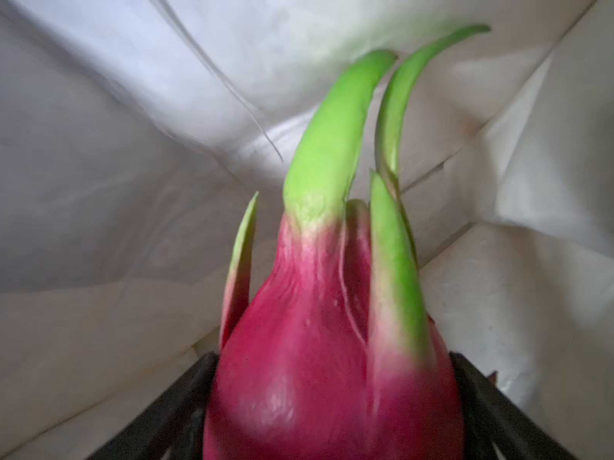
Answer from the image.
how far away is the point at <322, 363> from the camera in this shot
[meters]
About 0.066 m from the camera.

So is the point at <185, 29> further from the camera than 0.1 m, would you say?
nope

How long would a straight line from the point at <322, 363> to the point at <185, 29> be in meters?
Approximately 0.084 m.

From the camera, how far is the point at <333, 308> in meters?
The camera is 0.071 m from the point at <333, 308>.

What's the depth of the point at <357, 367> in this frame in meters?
Approximately 0.066 m.

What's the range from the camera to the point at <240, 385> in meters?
0.070 m.

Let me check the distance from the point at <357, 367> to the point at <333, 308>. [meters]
Somewhere around 0.015 m.

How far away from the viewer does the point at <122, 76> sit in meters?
0.074 m, roughly.

